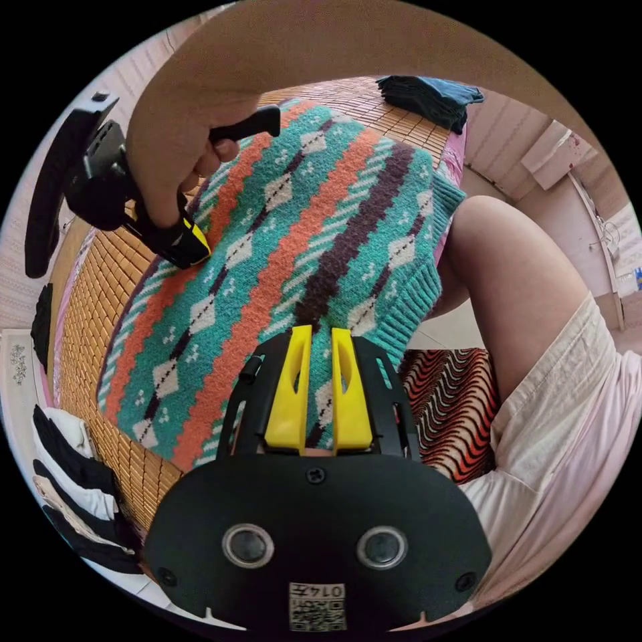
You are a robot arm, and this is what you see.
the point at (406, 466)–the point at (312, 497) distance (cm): 3.1
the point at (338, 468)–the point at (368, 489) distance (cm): 1.2
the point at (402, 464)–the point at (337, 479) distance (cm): 2.2
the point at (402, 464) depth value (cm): 4.8
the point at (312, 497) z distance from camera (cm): 4.1
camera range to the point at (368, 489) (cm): 4.3
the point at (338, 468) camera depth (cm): 4.8
